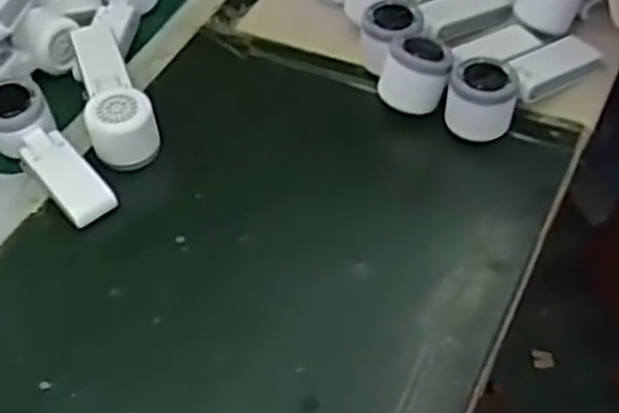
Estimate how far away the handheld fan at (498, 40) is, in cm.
72.5
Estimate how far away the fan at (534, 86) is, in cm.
71.0
